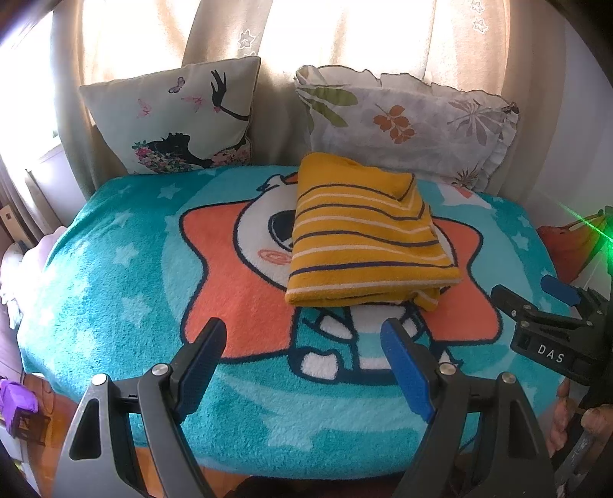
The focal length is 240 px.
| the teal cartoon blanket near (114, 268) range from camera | 29.7cm |
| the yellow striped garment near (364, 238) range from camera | 26.2cm |
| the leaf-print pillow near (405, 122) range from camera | 35.4cm |
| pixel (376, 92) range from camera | 32.8cm |
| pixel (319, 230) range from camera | 26.9cm |
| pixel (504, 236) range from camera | 36.8cm |
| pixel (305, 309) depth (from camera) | 27.4cm |
